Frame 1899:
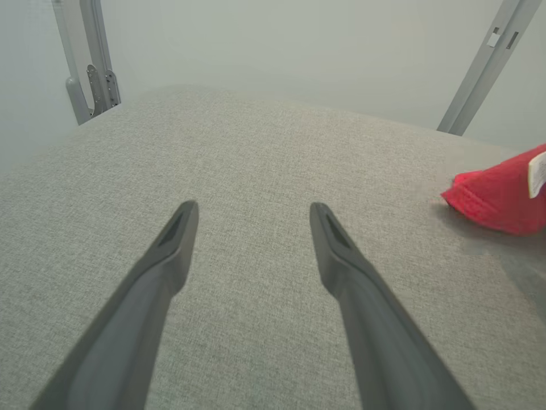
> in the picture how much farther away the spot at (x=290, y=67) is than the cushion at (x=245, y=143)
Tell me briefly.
About 40.0 cm further away.
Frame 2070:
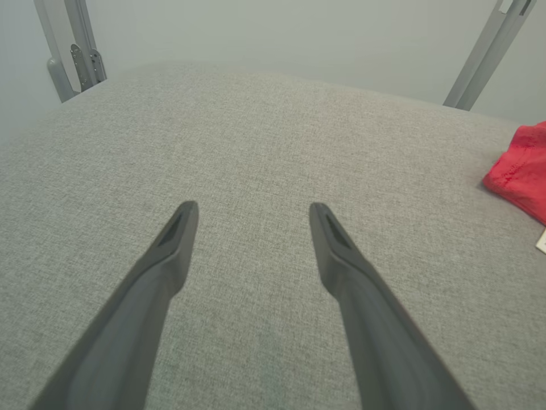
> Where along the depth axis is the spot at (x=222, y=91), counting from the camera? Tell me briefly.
Roughly 33.8 cm from the viewpoint.
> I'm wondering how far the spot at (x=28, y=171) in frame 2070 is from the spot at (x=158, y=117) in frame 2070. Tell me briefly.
Somewhere around 12.8 cm.
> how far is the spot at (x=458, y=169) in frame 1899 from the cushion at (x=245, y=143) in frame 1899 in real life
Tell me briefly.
Looks like 24.8 cm.
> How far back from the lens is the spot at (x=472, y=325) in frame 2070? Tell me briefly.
Estimated at 17.2 cm.
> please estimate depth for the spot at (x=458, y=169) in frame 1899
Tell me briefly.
Somewhere near 34.0 cm.
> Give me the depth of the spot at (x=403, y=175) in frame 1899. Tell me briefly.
Maybe 31.3 cm.
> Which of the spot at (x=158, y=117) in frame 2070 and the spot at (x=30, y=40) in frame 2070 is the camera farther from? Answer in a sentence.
The spot at (x=30, y=40) in frame 2070 is more distant.
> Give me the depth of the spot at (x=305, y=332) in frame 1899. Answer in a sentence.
The camera is 18.1 cm from the spot at (x=305, y=332) in frame 1899.
